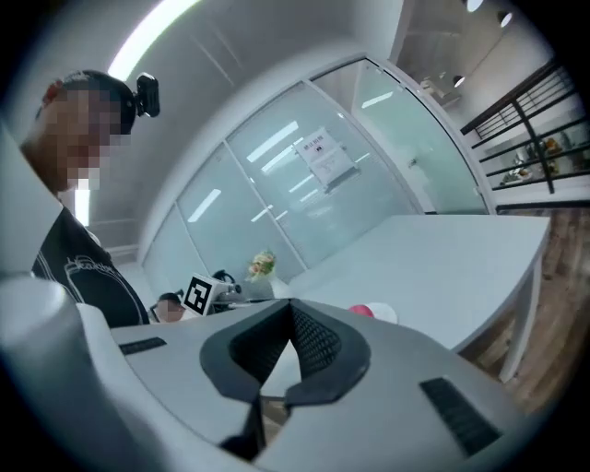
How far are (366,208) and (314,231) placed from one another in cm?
48.3

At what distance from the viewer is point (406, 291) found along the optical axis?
0.935ft

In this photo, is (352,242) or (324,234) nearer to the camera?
(352,242)

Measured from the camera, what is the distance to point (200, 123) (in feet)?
4.71

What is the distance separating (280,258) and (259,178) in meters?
0.82

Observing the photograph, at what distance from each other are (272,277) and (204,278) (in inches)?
21.27

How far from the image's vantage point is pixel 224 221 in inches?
57.28

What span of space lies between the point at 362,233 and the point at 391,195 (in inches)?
16.08

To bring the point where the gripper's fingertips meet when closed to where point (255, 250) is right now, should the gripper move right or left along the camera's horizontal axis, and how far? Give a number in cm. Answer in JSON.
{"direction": "left", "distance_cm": 38.7}

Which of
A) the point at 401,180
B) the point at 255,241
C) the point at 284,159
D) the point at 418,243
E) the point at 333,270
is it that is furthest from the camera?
the point at 255,241

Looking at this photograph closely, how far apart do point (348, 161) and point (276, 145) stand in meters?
0.71

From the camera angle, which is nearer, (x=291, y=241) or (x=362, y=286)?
(x=362, y=286)

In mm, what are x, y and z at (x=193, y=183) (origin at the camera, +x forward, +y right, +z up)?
(1542, -1334, 643)

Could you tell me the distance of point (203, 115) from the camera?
1.40 metres

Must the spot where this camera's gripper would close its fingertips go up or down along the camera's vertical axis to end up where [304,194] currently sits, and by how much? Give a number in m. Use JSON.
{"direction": "up", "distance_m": 0.396}

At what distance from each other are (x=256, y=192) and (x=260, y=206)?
14.5cm

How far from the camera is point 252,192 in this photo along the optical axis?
1.33 meters

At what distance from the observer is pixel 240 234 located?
4.647ft

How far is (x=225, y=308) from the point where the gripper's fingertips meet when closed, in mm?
166

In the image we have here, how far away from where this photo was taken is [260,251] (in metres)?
1.37

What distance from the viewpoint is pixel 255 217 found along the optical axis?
1348 mm

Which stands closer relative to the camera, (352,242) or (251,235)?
(352,242)

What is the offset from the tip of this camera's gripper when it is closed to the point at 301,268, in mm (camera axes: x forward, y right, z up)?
(1168, 77, -285)

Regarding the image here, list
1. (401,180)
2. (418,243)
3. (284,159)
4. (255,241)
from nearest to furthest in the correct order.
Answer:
1. (418,243)
2. (401,180)
3. (284,159)
4. (255,241)

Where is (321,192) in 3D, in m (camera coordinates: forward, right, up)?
(1.165, 0.232, 0.351)

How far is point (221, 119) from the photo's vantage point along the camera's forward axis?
137.1 cm

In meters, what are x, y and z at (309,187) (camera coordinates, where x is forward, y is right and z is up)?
(1.188, 0.131, 0.398)
